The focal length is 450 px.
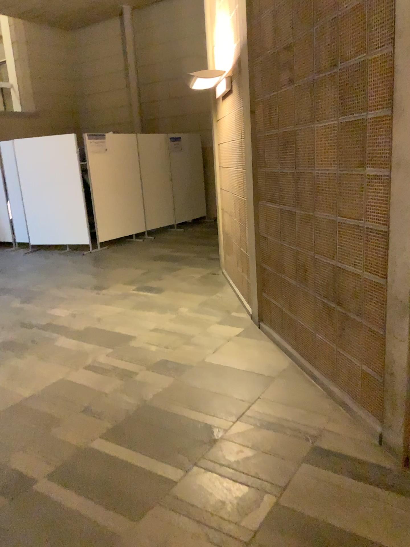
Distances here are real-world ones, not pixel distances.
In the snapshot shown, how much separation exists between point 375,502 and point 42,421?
1.86m

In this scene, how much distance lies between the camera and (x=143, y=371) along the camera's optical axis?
3230 mm

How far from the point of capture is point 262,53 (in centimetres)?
309

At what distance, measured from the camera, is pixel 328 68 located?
7.61 ft

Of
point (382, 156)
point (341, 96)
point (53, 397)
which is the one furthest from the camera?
point (53, 397)

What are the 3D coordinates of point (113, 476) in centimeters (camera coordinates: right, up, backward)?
(-43, -100, -217)

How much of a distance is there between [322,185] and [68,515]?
6.73ft

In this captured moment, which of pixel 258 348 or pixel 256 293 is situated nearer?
pixel 258 348

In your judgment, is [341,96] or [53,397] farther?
[53,397]

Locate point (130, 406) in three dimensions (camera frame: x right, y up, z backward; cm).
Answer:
(-45, -85, -279)

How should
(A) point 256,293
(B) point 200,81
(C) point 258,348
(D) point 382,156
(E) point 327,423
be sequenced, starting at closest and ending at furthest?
(D) point 382,156 < (E) point 327,423 < (C) point 258,348 < (A) point 256,293 < (B) point 200,81

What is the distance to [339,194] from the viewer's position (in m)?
2.38

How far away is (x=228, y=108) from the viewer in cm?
396

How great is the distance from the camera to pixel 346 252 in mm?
2393

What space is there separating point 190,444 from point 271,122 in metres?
2.12

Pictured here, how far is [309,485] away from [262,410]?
2.12 ft

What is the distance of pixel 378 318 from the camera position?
7.19 feet

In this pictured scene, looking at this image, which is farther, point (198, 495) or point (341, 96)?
point (341, 96)

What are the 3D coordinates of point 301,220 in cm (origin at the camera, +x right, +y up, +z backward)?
(61, 30, -286)

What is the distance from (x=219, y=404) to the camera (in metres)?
2.74

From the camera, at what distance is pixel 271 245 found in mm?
3424

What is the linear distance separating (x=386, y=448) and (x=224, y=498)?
0.83 meters

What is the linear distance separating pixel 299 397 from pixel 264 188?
1519mm
